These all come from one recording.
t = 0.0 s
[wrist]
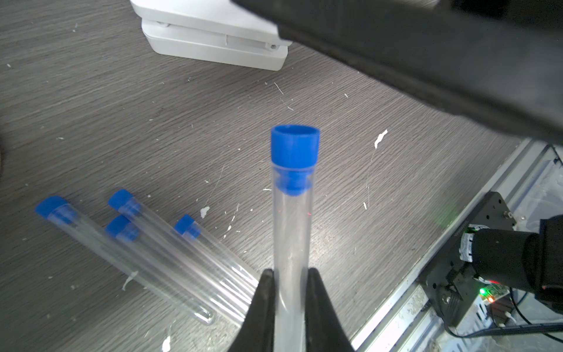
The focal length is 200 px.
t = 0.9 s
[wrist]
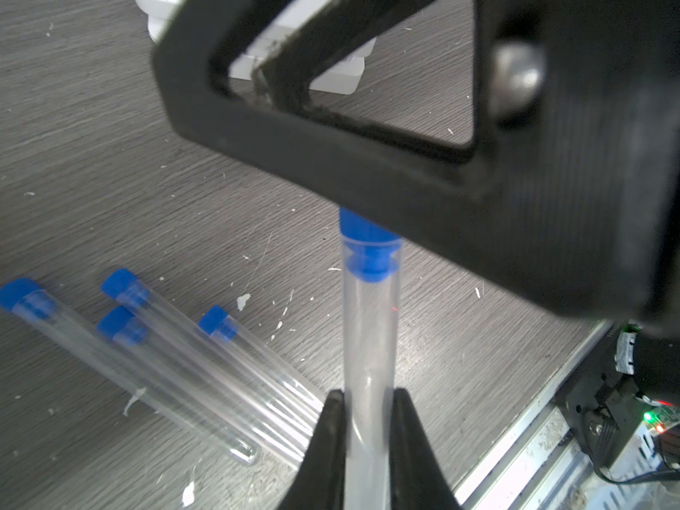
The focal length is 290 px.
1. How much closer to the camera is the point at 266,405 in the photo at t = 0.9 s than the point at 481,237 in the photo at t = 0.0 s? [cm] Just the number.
5.9
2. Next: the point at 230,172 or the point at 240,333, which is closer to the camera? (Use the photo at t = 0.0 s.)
point at 240,333
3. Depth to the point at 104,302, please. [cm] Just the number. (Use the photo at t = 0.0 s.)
15.8
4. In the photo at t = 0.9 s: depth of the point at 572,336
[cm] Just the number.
25.7
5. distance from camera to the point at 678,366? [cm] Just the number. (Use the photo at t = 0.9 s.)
20.6
